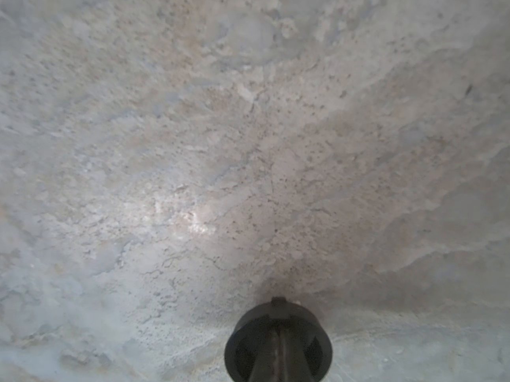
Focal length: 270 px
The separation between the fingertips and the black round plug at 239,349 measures 1.6 cm.
